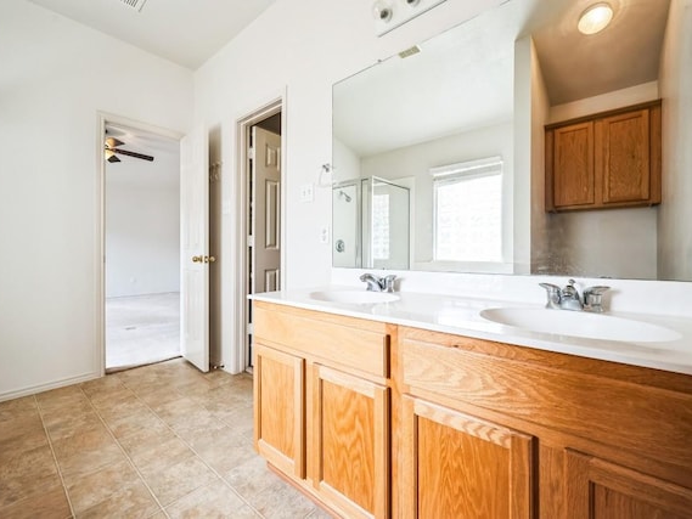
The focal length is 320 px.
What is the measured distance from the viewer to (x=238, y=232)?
264cm

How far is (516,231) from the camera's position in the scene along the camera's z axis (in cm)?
126

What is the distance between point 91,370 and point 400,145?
9.38ft

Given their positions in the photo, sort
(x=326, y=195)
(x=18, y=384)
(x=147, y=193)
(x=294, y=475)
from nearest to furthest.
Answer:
(x=294, y=475) → (x=326, y=195) → (x=18, y=384) → (x=147, y=193)

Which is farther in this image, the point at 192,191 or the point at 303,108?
the point at 192,191

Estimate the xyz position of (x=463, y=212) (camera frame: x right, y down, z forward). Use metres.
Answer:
(0.52, -0.21, 1.41)

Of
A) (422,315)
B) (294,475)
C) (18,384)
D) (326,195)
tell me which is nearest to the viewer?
(422,315)

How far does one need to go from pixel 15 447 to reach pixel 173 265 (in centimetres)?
671

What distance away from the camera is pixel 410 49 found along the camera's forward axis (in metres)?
1.54

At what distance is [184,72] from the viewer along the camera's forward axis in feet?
10.2

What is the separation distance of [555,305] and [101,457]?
2.10m

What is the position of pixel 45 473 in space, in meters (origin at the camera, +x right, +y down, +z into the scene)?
(-1.33, 0.95, 1.47)

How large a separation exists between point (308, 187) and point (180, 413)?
5.27 ft

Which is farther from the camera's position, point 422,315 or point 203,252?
point 203,252

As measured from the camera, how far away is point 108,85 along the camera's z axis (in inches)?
106

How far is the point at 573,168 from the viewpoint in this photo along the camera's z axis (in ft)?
3.68

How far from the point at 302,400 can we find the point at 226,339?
1756 millimetres

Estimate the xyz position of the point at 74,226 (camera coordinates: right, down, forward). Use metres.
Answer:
(-2.07, -0.25, 2.54)

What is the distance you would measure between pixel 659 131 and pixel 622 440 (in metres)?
0.94

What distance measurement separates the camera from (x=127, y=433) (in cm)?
180

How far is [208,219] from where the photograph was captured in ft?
9.18

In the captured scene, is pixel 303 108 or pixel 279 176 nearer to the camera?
pixel 303 108

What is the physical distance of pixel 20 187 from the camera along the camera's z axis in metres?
2.31
